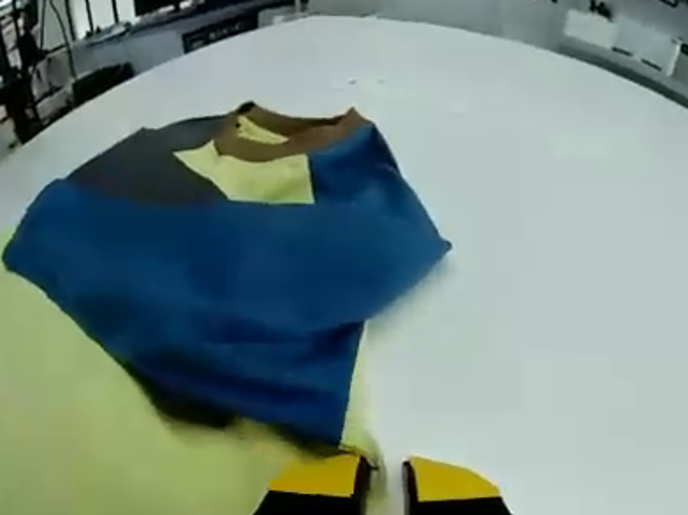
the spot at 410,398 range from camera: 13 cm
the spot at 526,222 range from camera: 21 cm
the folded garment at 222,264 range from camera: 17 cm
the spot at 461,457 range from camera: 12 cm
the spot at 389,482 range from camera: 11 cm
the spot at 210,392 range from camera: 13 cm
